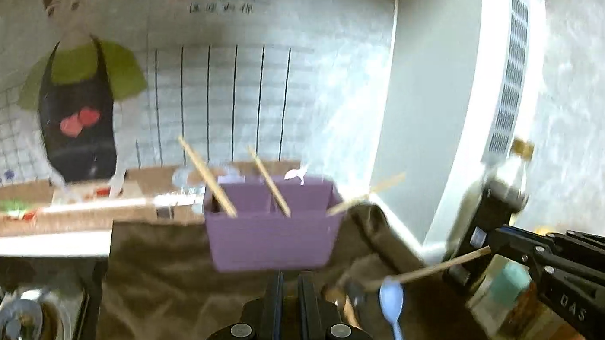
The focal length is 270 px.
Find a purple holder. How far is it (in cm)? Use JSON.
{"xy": [262, 239], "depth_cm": 34.4}
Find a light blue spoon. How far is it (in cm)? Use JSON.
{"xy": [391, 295], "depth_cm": 34.0}
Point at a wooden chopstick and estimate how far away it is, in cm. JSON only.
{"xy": [199, 164], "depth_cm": 35.3}
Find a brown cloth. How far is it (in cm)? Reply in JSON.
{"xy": [163, 291], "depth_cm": 31.5}
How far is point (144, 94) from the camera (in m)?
0.34
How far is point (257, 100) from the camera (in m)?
0.39
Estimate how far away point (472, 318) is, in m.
0.27
